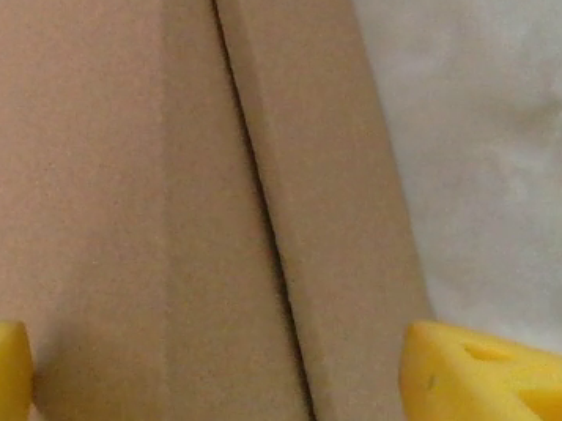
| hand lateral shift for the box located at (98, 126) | 1.8 cm to the left |
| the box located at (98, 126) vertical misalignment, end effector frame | 2.9 cm up |
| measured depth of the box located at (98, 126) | 9.7 cm |
